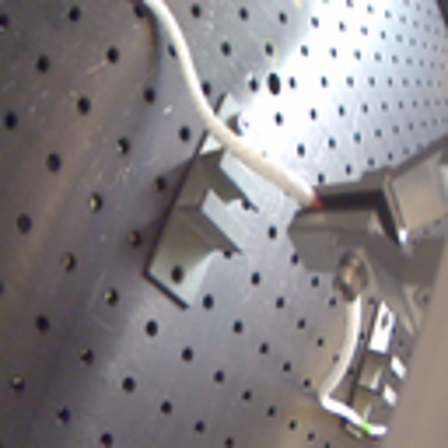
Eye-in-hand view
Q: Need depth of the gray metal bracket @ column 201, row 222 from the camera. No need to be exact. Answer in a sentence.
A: As far as I can tell, the gray metal bracket @ column 201, row 222 is 171 mm from the camera.
